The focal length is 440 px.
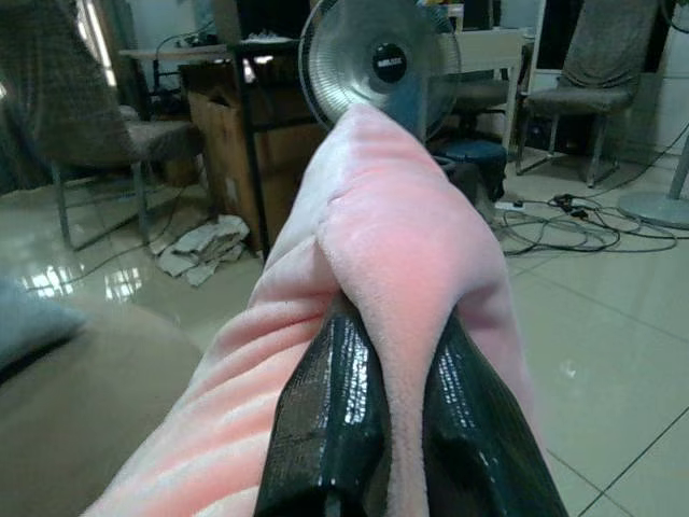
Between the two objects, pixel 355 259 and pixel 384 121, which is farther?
pixel 384 121

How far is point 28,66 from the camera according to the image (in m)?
1.198

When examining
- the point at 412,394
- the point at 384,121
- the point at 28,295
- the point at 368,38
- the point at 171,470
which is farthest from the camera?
the point at 368,38

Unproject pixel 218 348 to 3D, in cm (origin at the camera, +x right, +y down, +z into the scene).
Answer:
(-3.9, 2.7, 13.4)

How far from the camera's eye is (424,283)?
7.1cm

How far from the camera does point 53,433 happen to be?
39.1cm

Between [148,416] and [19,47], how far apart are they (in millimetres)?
1235

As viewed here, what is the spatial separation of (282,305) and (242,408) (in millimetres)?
30

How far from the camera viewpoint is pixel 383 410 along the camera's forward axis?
0.060 metres

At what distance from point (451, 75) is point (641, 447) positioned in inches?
36.69

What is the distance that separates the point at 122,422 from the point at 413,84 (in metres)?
1.012

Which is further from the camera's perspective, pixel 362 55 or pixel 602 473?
pixel 362 55

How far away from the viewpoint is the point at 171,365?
49.2 cm

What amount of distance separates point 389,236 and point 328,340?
0.022 meters

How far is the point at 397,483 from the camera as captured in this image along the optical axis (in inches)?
2.40

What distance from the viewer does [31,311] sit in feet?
1.567

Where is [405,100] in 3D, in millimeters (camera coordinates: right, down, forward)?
(148, -411, 1140)

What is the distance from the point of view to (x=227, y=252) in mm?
1427

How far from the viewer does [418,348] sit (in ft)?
0.213

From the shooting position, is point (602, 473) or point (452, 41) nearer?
point (602, 473)

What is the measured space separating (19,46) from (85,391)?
1171 millimetres

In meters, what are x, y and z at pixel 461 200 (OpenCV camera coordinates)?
(0.029, -0.015, 0.112)

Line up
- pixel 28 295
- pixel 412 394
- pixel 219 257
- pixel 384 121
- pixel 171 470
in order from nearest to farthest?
pixel 412 394, pixel 171 470, pixel 384 121, pixel 28 295, pixel 219 257
